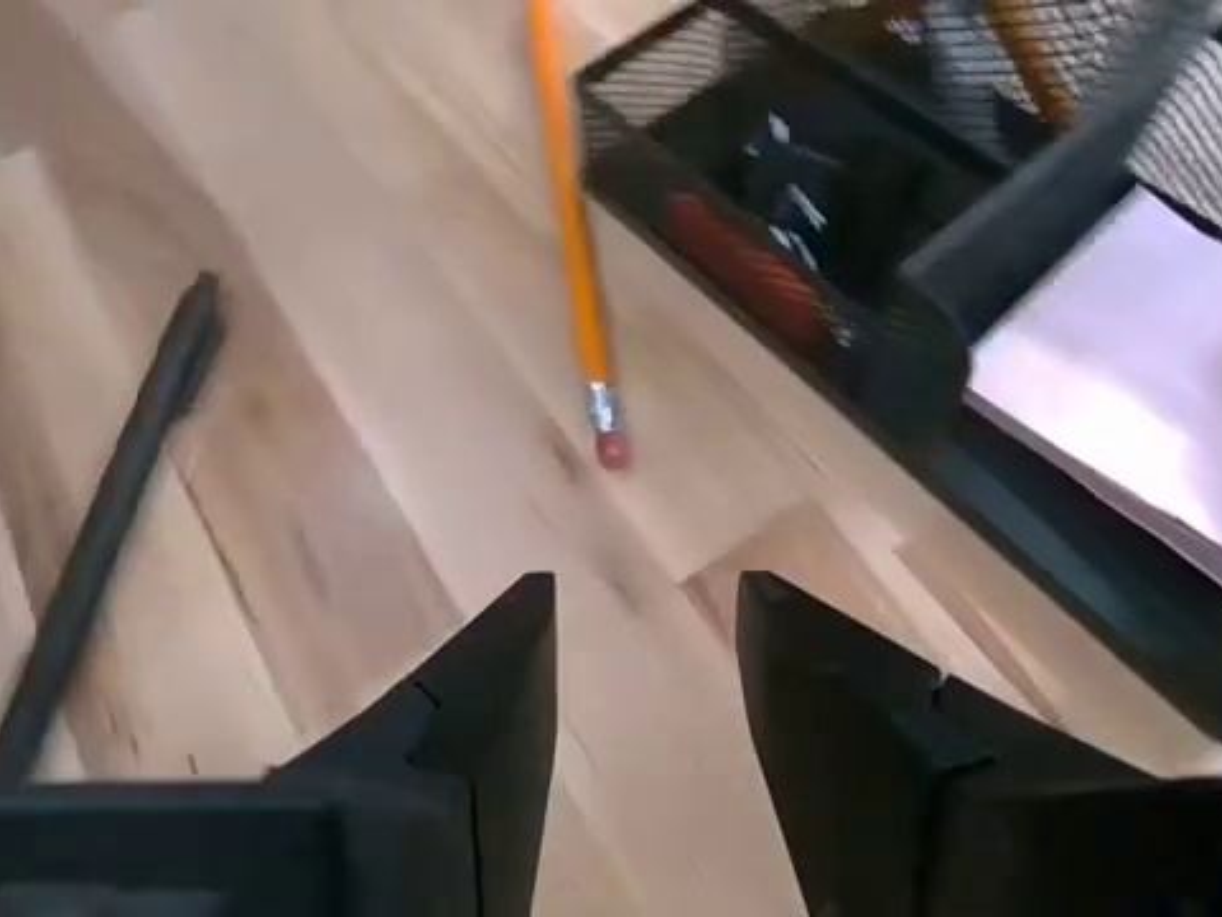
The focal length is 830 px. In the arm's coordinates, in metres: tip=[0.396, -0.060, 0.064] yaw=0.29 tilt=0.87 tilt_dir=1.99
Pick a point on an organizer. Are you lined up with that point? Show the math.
Organizer: at (1195, 113)
Going straight down, the gripper lands at: (683, 714)
Offset right in the picture ≈ 0.127 m
Offset up in the picture ≈ 0.128 m
Picture right, in the arm's axes = (cos(yaw), sin(yaw)) = (cos(0.29), sin(0.29)) = (0.958, 0.286)
Picture up, in the arm's axes = (-sin(yaw), cos(yaw)) = (-0.286, 0.958)
Move = offset right × picture right + offset up × picture up = 0.127 × (0.958, 0.286) + 0.128 × (-0.286, 0.958) = (0.085, 0.159) m
Goal = tip + move = (0.396, -0.060) + (0.085, 0.159) = (0.481, 0.099) m
Distance to move = √(0.085² + 0.159²) = 0.180 m
Lined up (within 0.02 m)? 0.180 ≥ 0.02, so no
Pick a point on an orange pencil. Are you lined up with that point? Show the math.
Orange pencil: at (551, 67)
Going straight down, the gripper lands at: (683, 714)
Offset right in the picture ≈ -0.031 m
Offset up in the picture ≈ 0.197 m
Picture right, in the arm's axes = (cos(yaw), sin(yaw)) = (cos(0.29), sin(0.29)) = (0.958, 0.286)
Picture up, in the arm's axes = (-sin(yaw), cos(yaw)) = (-0.286, 0.958)
Move = offset right × picture right + offset up × picture up = -0.031 × (0.958, 0.286) + 0.197 × (-0.286, 0.958) = (-0.086, 0.180) m
Goal = tip + move = (0.396, -0.060) + (-0.086, 0.180) = (0.310, 0.120) m
Distance to move = √((-0.086)² + 0.180²) = 0.199 m
Lined up (within 0.02 m)? 0.199 ≥ 0.02, so no
